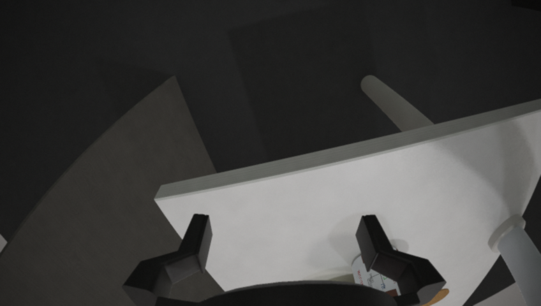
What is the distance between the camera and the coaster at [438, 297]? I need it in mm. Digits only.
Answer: 437
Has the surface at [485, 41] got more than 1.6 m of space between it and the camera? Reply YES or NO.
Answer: NO
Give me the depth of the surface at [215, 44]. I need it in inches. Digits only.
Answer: 39.0
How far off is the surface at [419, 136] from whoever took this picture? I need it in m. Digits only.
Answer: 0.233
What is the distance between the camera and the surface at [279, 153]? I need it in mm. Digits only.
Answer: 1280
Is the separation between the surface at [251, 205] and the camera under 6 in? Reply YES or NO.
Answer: NO
